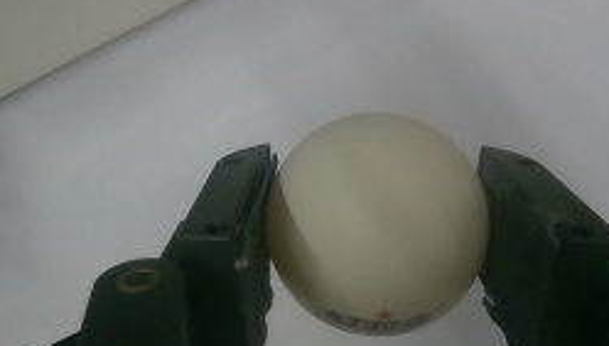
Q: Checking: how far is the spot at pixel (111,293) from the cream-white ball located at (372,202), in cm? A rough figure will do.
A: roughly 4 centimeters
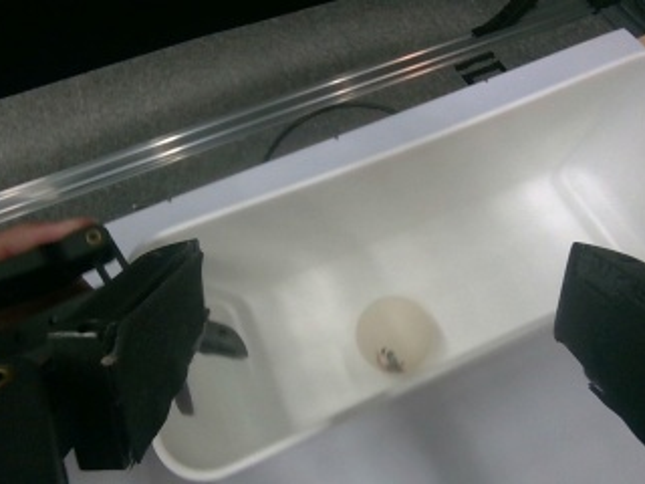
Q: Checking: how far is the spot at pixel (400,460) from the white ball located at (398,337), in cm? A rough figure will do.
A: roughly 6 centimeters
